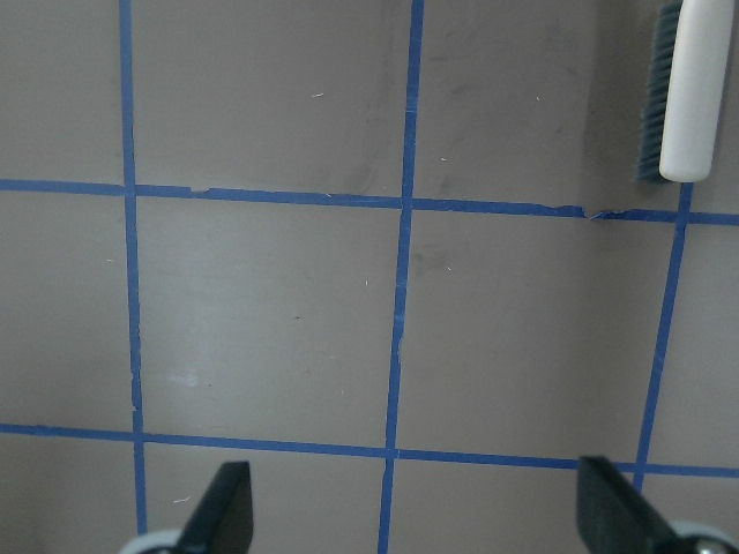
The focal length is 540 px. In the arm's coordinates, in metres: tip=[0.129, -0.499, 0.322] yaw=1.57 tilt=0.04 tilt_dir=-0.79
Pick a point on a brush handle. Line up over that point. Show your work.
Brush handle: pixel (704, 28)
Going straight down, the gripper lands at: (398, 294)
Error right in the image ≈ 0.220 m
Error up in the image ≈ 0.199 m
Image right, in the arm's axes = (cos(yaw), sin(yaw)) = (cos(1.57), sin(1.57)) = (0.001, 1.000)
Image up, in the arm's axes = (-sin(yaw), cos(yaw)) = (-1.000, 0.001)
Move = error right × image right + error up × image up = 0.220 × (0.001, 1.000) + 0.199 × (-1.000, 0.001) = (-0.199, 0.220) m
Target = tip + move = (0.129, -0.499) + (-0.199, 0.220) = (-0.070, -0.279) m
Length of the move = √((-0.199)² + 0.220²) = 0.297 m
Lined up to begin with (within 0.02 m)? 0.297 ≥ 0.02, so no
